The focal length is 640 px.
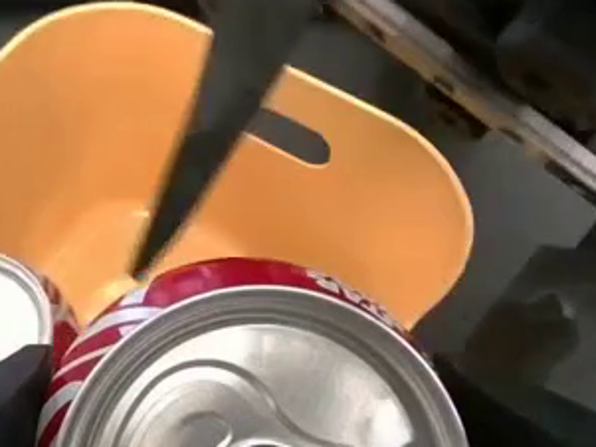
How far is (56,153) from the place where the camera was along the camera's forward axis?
273 millimetres

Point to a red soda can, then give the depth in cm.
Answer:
(260, 444), 7.9 cm

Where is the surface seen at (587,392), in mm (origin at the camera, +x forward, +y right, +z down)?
(327, 136, 82)

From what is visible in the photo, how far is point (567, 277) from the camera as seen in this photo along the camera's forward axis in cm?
17.1

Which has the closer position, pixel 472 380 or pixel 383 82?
pixel 472 380

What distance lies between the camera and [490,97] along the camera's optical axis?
159 millimetres

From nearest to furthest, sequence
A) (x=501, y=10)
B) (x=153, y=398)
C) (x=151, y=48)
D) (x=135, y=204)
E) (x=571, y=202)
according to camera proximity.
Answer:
(x=153, y=398)
(x=501, y=10)
(x=151, y=48)
(x=135, y=204)
(x=571, y=202)

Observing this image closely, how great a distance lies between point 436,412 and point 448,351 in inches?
9.90

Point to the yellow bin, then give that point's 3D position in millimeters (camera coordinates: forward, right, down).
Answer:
[42, 147], at (264, -109, -33)

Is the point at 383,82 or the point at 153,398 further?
the point at 383,82

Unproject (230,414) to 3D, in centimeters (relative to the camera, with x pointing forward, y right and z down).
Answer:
(8.0, -0.9, 2.4)

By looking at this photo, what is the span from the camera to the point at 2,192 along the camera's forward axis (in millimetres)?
253

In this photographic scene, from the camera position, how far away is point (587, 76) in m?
0.141

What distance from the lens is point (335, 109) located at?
257 mm

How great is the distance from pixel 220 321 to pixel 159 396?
0.041ft

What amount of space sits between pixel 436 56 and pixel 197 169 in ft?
0.198

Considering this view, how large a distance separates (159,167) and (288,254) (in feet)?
0.250

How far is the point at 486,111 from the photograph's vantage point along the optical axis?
161 millimetres

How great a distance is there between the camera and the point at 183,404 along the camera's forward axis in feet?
0.258
